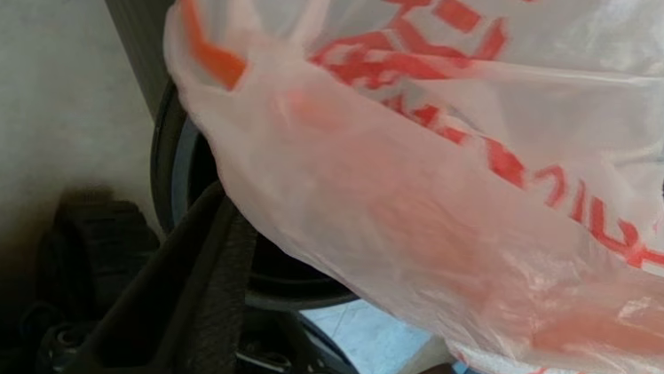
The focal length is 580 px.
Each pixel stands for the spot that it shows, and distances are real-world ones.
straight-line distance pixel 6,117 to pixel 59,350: 20.5 centimeters
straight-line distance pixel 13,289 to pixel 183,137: 45.0 centimeters
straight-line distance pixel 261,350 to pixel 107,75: 25.0 centimeters
